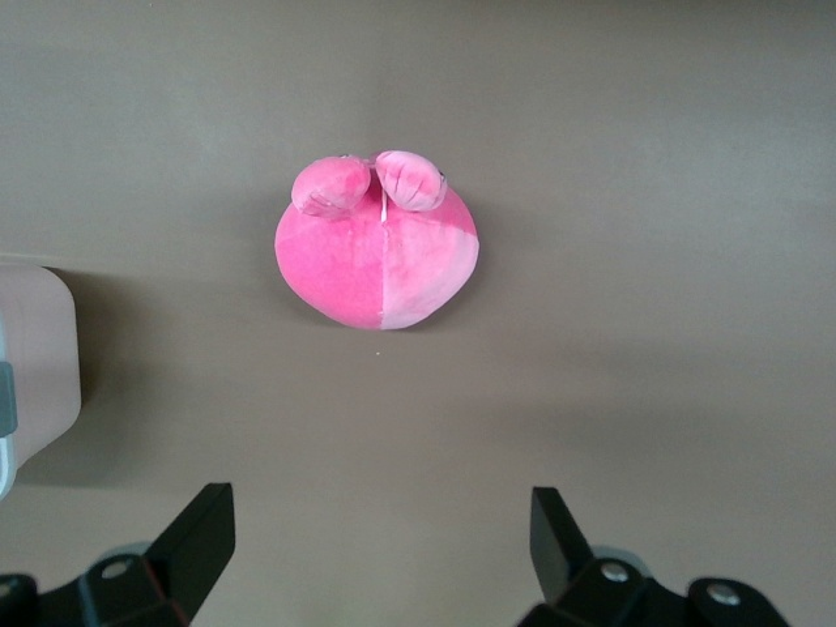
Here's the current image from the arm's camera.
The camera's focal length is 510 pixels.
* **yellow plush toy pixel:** not found
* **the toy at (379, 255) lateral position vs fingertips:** 21mm to the left
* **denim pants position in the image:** no denim pants in view
